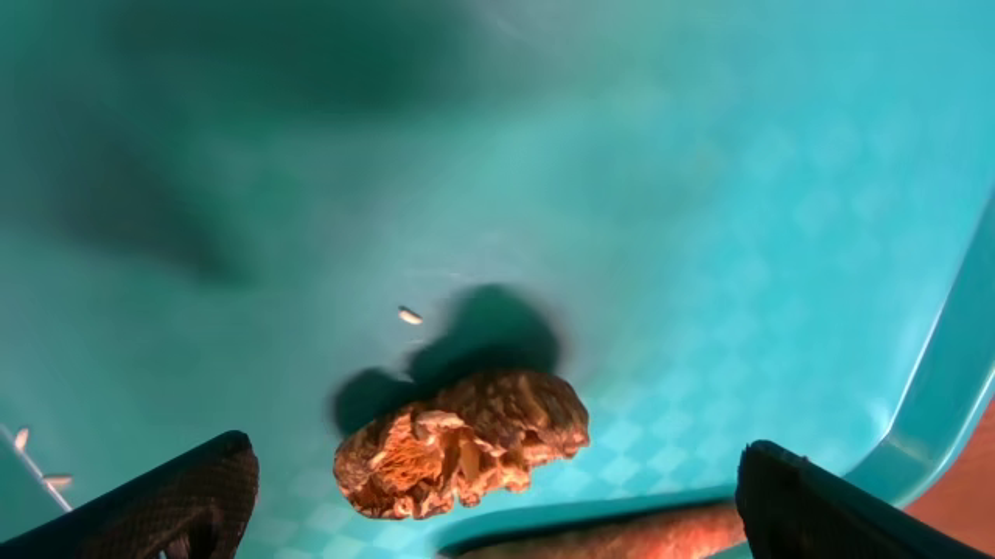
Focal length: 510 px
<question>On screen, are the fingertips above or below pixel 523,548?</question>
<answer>Above.</answer>
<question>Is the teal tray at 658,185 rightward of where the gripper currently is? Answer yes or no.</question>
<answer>Yes.</answer>
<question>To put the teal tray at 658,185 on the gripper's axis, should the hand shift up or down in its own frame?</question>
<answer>up</answer>
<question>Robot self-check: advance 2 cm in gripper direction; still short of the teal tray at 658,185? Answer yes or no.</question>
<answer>Yes.</answer>
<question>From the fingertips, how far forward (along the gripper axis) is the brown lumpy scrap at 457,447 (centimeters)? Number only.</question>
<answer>2.7</answer>
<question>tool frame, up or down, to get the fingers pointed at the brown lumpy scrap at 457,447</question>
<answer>down</answer>
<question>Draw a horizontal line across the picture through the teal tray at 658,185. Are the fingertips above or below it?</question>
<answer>Below.</answer>
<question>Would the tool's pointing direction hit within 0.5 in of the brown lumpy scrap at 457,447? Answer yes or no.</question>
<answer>No.</answer>
